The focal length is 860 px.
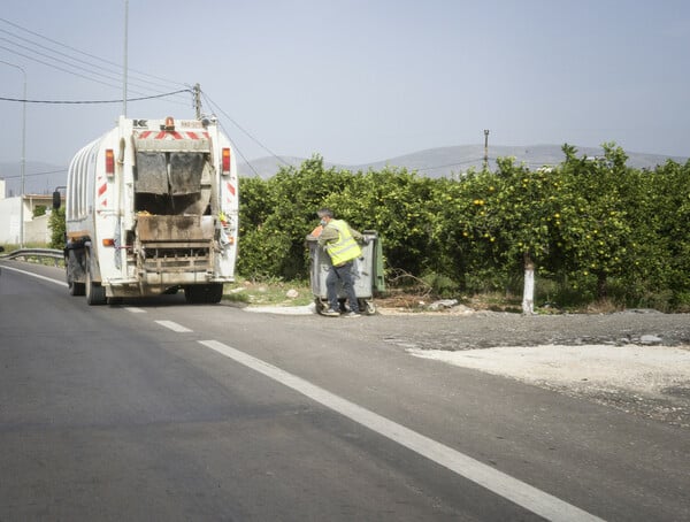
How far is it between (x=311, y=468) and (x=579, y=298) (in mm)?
14447

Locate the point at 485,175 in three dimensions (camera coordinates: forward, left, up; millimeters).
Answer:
(15180, -2493, 1516)

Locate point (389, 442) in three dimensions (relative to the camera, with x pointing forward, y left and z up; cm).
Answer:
(541, -28, -114)

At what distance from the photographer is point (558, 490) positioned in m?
4.52

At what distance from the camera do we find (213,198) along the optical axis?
15023 millimetres

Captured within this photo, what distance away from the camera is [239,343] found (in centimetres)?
988

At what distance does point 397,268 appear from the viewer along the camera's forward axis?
18.1 metres

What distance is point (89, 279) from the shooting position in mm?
15922

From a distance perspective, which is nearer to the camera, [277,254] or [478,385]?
[478,385]

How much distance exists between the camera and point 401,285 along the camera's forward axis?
18.6 meters

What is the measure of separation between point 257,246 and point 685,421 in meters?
17.5

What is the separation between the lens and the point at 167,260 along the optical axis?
14711 millimetres

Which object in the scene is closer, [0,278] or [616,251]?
[616,251]

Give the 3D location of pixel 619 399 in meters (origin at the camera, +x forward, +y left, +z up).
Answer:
(7.06, -2.26, -1.14)

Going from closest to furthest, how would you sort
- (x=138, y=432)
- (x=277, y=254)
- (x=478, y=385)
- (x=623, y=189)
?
(x=138, y=432), (x=478, y=385), (x=623, y=189), (x=277, y=254)

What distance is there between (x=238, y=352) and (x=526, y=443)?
426cm

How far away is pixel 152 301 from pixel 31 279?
31.8ft

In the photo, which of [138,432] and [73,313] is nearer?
[138,432]

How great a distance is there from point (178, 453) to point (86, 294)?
1233 centimetres

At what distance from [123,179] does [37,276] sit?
14.2 meters

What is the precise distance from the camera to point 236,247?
15164mm

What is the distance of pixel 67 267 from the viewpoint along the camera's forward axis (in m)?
18.9

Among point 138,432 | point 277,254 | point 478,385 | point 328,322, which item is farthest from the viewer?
point 277,254
